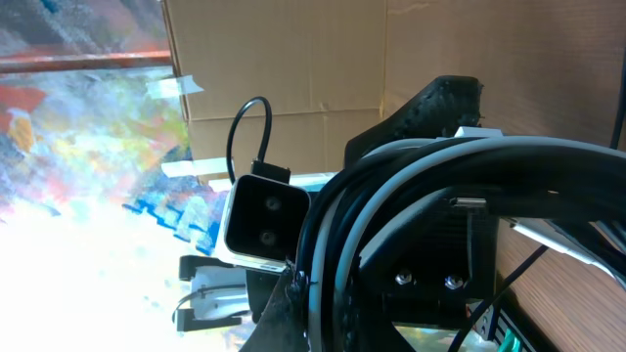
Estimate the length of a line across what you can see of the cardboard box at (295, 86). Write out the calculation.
Real size ≈ 53.1 cm
Endpoints: (201, 86), (382, 86)
Apparent size = 382 - 201 = 181 px
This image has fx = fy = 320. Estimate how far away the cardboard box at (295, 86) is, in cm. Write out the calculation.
Depth = focal length * real size / apparent size = 320 * 53.1 / 181 = 93.9 cm
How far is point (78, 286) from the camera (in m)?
1.119
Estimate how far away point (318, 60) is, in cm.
90.3
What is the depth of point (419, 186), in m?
0.093
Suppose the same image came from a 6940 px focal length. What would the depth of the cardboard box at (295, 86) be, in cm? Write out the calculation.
Depth = focal length * real size / apparent size = 6940 * 53.1 / 181 = 2036.0 cm
